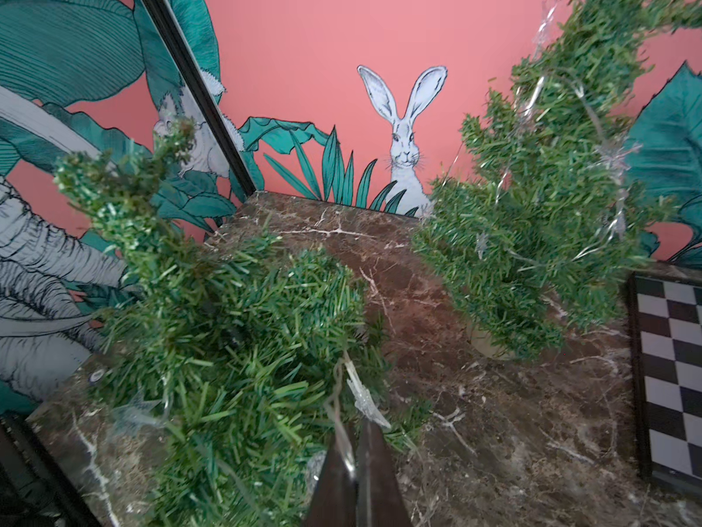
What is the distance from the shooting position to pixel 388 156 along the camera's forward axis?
654 millimetres

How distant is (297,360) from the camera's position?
19.2cm

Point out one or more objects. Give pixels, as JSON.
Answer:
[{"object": "wire", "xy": [336, 397]}]

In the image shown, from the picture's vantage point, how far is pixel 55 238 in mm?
589

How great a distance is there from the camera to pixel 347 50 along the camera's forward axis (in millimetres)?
551

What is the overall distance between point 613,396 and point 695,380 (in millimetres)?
84

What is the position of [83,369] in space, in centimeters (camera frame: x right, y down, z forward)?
(-55.8, 20.5, 60.8)

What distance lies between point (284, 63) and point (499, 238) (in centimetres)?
57.4

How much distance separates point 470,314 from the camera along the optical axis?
31.7cm

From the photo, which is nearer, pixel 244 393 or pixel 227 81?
pixel 244 393

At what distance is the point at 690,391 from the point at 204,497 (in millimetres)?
524

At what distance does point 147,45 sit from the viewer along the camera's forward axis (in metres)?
0.66

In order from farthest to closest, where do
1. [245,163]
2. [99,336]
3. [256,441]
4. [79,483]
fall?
[245,163] → [99,336] → [79,483] → [256,441]

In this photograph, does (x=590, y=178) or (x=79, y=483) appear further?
(x=79, y=483)

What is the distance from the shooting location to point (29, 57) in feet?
1.69

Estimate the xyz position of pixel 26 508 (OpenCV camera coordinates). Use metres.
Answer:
(-0.496, 0.349, 0.441)

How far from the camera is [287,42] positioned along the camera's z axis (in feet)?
1.95

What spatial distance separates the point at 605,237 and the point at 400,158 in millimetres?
469
